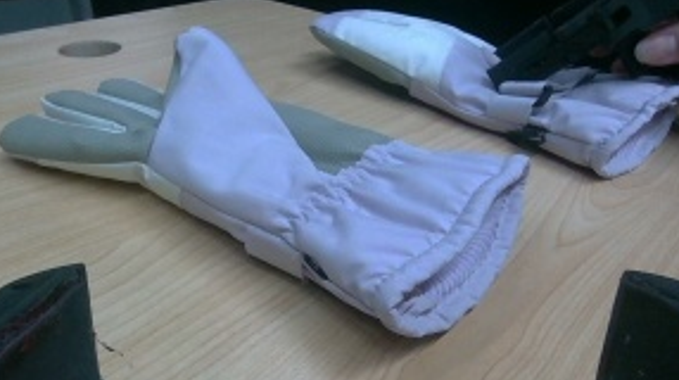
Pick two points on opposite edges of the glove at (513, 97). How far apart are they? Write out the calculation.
True span ~ 21.9 cm
Edges: (334, 53), (664, 135)
Apparent span = sqrt((664 - 334)**2 + (135 - 53)**2) = 340 px
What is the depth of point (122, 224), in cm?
22.5
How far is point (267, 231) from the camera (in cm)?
19.0
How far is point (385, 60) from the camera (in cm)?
35.2
